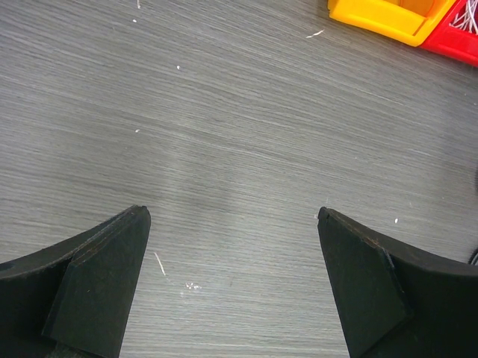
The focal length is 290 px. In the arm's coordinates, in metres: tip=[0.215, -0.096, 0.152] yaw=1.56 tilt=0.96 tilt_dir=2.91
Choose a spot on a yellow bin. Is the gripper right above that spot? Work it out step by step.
Yellow bin: at (407, 22)
Where the gripper would land: (190, 206)
Offset right in the image ≈ 0.221 m
Offset up in the image ≈ 0.195 m
Image right, in the arm's axes = (cos(yaw), sin(yaw)) = (cos(1.56), sin(1.56)) = (0.011, 1.000)
Image up, in the arm's axes = (-sin(yaw), cos(yaw)) = (-1.000, 0.011)
Move = offset right * image right + offset up * image up = 0.221 * (0.011, 1.000) + 0.195 * (-1.000, 0.011) = (-0.193, 0.223) m
Goal = tip + move = (0.215, -0.096) + (-0.193, 0.223) = (0.022, 0.127) m
Distance to move = sqrt((-0.193)^2 + 0.223^2) = 0.295 m
Lined up (within 0.02 m)? 0.295 >= 0.02, so no
